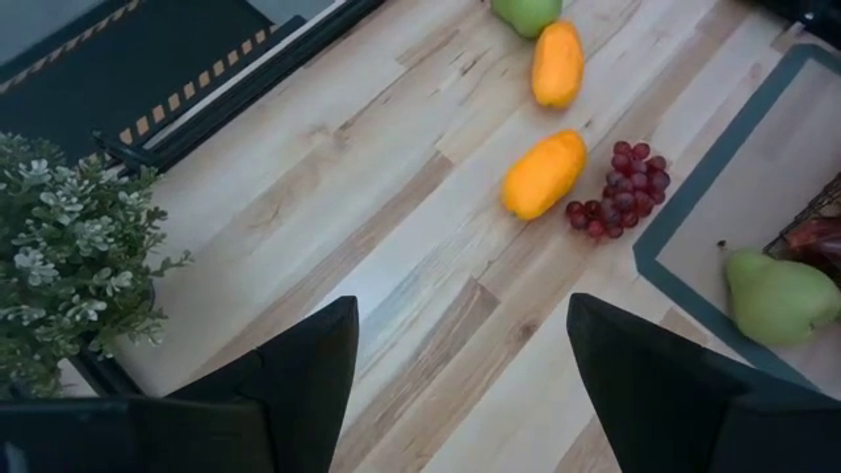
Suppose someone at the camera is told the red fruit located at (x=640, y=153) is leftward of the green pear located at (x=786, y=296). Were they told the truth?
Yes.
After a horizontal flip of this frame, like a selfie preview, where would the green pear appear: left or right?
Left.
Suppose two copies of the red fruit located at (x=640, y=153) slid sideways at the same speed in opposite directions. Which way, right or left, is the one that exits the photo first going?
Right.
